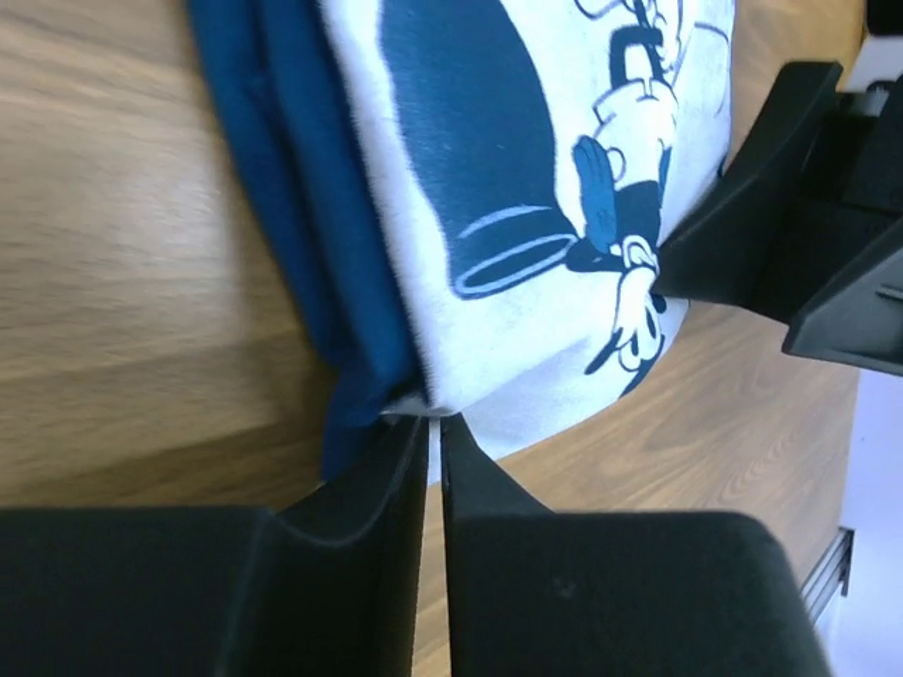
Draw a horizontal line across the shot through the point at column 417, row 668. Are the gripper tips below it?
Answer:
no
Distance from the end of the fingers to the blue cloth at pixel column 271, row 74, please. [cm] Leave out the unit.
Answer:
8.8
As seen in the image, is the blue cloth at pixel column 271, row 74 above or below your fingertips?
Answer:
above
